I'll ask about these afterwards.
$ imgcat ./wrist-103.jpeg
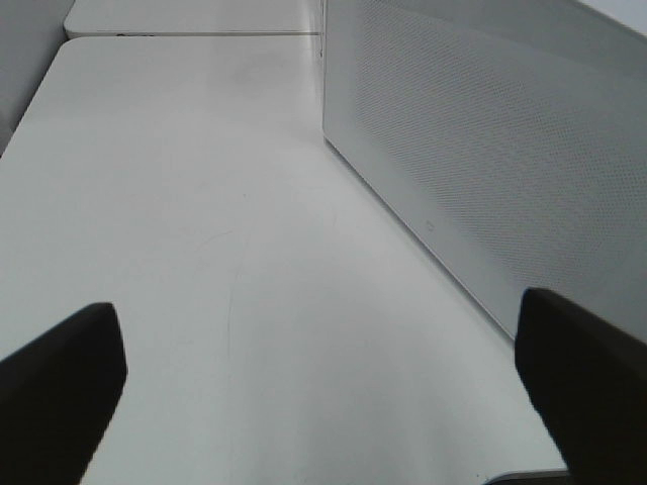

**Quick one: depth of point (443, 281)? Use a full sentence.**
The estimated depth of point (443, 281) from the camera is 40.5cm.

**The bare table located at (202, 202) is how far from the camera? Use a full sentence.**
The bare table located at (202, 202) has a depth from the camera of 46.1cm.

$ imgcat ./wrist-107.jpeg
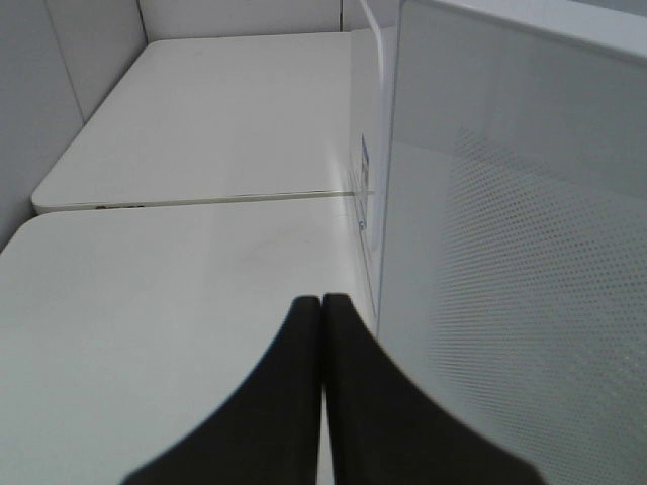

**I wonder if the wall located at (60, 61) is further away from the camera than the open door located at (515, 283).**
Yes

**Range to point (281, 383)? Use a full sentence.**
In this image, the depth of point (281, 383) is roughly 8.1cm.

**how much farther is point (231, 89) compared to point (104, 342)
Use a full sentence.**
Along the optical axis, point (231, 89) is offset behind point (104, 342) by 40.3cm.

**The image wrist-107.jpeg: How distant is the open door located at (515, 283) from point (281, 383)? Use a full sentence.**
A string stretched from point (281, 383) to the open door located at (515, 283) would measure 13.9cm.

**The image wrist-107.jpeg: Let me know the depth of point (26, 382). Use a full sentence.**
In camera coordinates, point (26, 382) has a depth of 33.5cm.

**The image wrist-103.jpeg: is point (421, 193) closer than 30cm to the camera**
No

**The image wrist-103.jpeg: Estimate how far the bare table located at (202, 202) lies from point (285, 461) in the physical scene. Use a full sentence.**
Point (285, 461) and the bare table located at (202, 202) sit about 24.0cm from each other.

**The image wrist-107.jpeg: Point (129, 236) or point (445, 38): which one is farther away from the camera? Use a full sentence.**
Measured from the camera, the farther of point (129, 236) and point (445, 38) is point (129, 236).

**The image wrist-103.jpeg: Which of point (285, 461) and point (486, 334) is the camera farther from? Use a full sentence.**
Between point (285, 461) and point (486, 334), the greater distance from the camera belongs to point (486, 334).

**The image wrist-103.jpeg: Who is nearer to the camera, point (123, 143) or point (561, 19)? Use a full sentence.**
Of point (123, 143) and point (561, 19), the lower depth value goes to point (561, 19).

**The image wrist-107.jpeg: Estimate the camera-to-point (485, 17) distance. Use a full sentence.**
The range from the camera to point (485, 17) is 16.9cm.

